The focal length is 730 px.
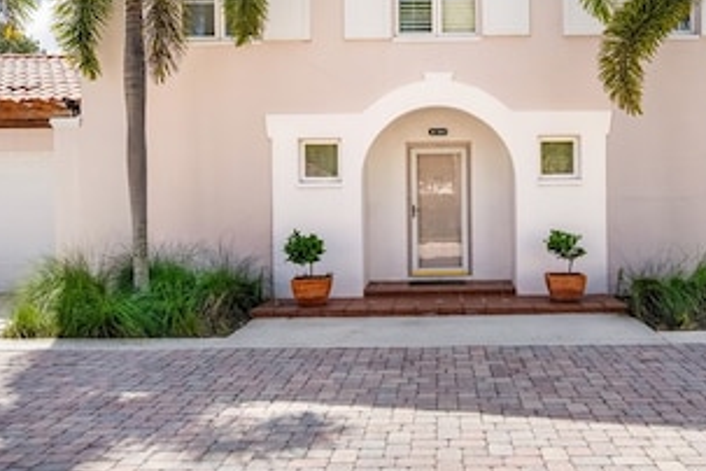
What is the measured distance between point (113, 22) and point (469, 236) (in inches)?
272

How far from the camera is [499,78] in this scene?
1166cm

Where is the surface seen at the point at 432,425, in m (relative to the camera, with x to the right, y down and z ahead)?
(0.67, 1.53, 6.01)

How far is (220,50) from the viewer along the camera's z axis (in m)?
12.3

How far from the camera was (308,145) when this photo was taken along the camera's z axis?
1215 centimetres

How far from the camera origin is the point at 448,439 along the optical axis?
5.66m

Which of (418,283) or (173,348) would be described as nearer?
(173,348)

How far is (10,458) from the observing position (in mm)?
5739

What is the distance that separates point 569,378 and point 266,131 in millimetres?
6815

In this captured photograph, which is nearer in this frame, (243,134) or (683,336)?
(683,336)

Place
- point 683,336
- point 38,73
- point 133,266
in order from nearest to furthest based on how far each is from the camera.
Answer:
point 683,336, point 133,266, point 38,73

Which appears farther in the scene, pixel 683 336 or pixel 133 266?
pixel 133 266

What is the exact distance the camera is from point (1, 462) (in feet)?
18.6

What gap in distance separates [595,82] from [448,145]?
9.16ft

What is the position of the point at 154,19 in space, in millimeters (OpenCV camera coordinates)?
(-2814, -3138, 10868)

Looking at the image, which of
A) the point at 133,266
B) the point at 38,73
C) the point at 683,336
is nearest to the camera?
the point at 683,336

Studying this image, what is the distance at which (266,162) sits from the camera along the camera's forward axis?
12.3 metres

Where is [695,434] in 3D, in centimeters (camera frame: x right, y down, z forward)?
(265, 153, 547)

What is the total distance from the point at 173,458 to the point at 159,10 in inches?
284

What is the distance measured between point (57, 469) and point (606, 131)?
9171 mm

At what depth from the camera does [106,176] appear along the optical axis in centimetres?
1253

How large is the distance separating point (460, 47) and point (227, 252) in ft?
16.7

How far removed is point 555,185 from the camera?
11.5m
